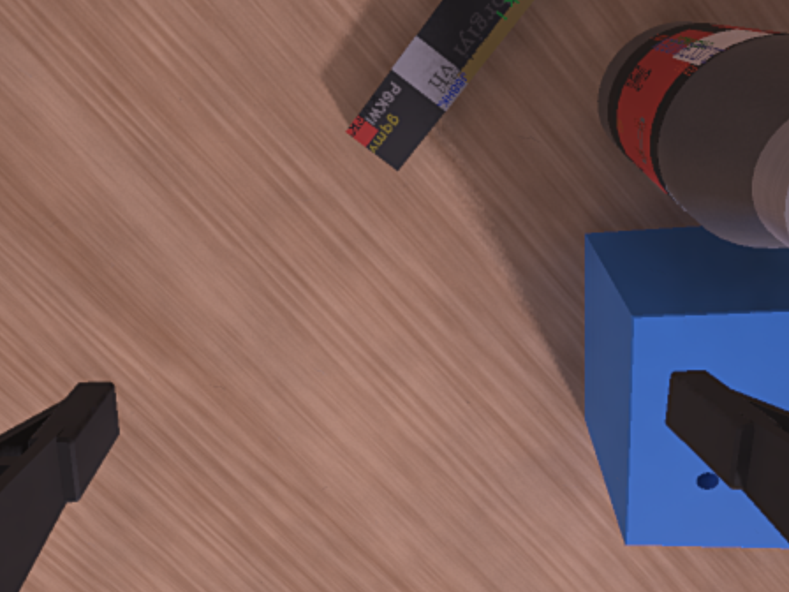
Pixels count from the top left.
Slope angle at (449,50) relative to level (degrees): 0
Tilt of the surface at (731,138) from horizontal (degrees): 68
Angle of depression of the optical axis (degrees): 65
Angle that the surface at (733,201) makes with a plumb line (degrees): 22
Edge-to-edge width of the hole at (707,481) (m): 0.006
